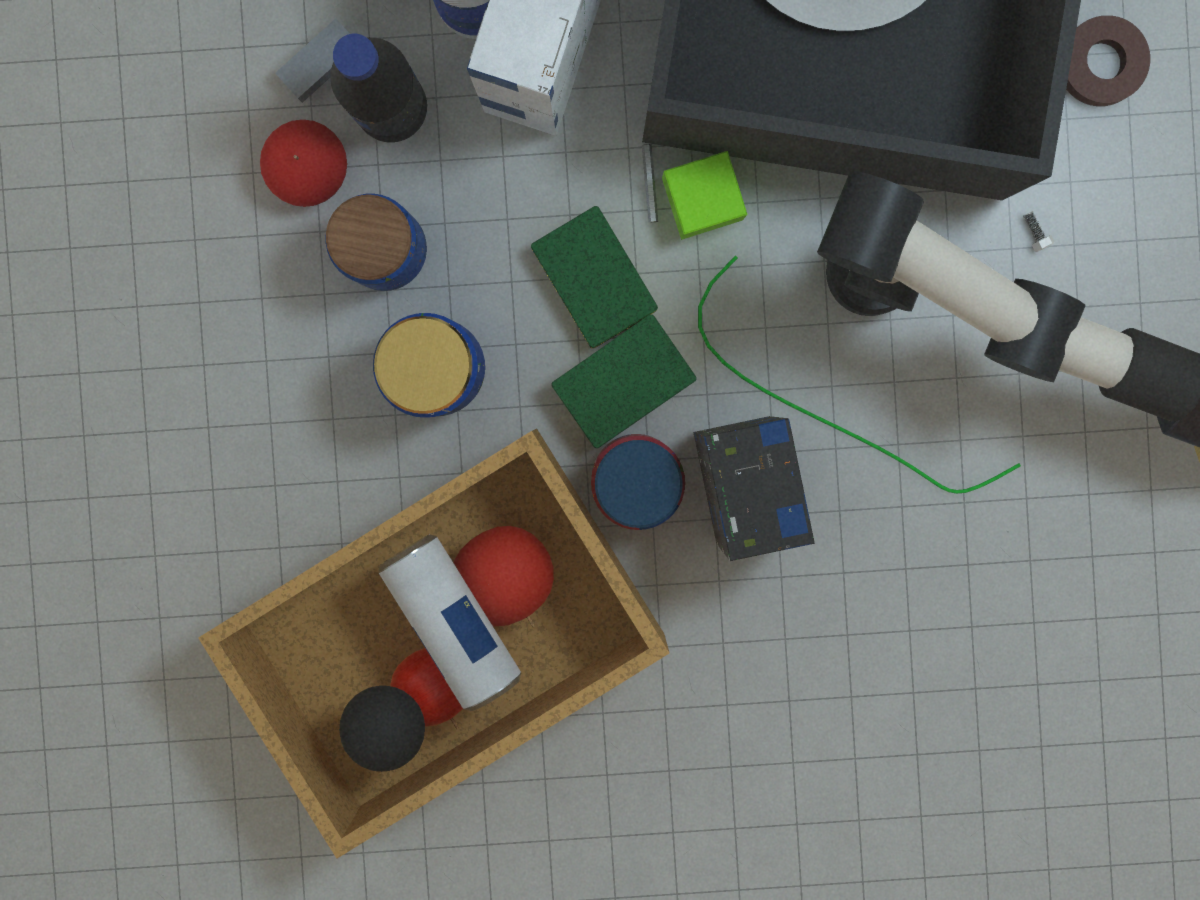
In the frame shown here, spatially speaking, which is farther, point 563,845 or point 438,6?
point 563,845

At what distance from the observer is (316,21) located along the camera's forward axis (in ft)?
5.094

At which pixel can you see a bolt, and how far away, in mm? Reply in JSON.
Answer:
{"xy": [1038, 233], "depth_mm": 1547}

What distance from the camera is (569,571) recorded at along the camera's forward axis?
1.562 m

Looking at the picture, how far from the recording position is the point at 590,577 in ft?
5.126

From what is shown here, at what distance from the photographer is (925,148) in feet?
4.548

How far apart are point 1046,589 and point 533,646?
16.80 inches

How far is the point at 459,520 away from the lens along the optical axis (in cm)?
156.1

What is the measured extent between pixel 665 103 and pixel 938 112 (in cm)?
28.4

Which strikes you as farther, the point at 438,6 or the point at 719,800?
the point at 719,800

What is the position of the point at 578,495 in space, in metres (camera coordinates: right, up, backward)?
(-0.018, -0.038, -1.561)

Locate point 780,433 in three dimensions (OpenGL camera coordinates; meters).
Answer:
(0.133, 0.012, -1.396)

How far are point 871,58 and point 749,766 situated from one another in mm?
591

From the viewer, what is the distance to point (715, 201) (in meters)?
1.504

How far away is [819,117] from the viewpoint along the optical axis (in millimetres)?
1552

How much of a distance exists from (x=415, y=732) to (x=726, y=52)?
603mm

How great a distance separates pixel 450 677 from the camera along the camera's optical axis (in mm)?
1459

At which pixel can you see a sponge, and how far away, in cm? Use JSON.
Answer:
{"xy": [594, 277], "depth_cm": 153.1}
